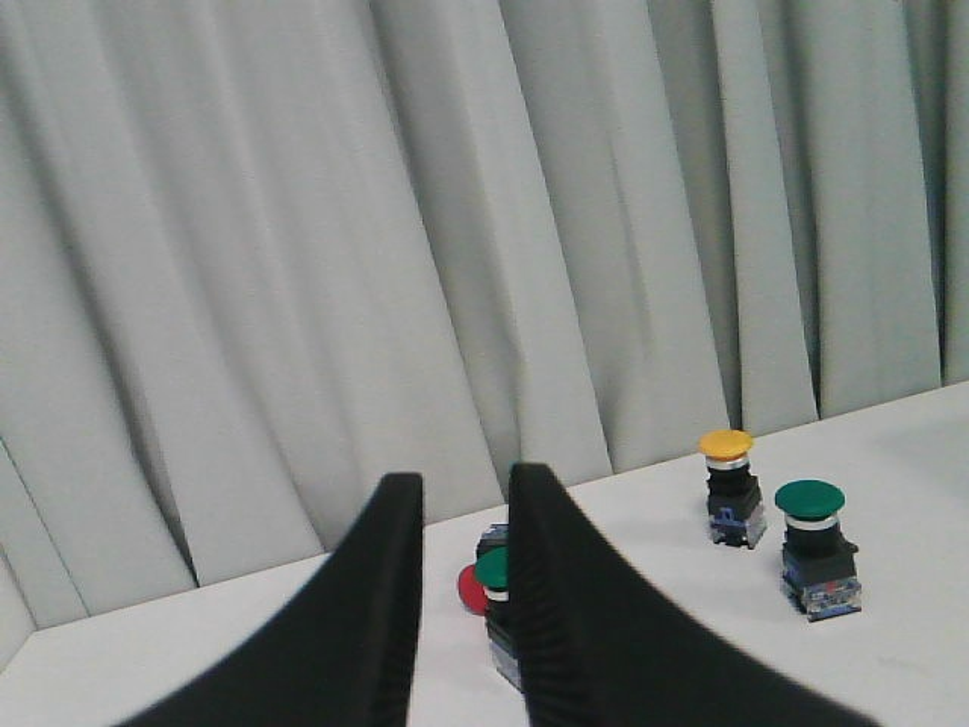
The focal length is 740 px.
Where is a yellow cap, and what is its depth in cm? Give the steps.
Pixel: (724, 446)
Edges: (700, 445), (751, 445)
Apparent size = 751 − 700 = 51 px
Real size ≈ 3.5 cm
Depth = focal length × real size / apparent size = 740 × 3.5 / 51 = 50.8 cm
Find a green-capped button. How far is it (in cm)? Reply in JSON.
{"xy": [806, 499], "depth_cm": 44.3}
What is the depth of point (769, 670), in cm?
6.5
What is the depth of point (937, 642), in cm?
41.2
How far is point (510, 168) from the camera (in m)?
0.60
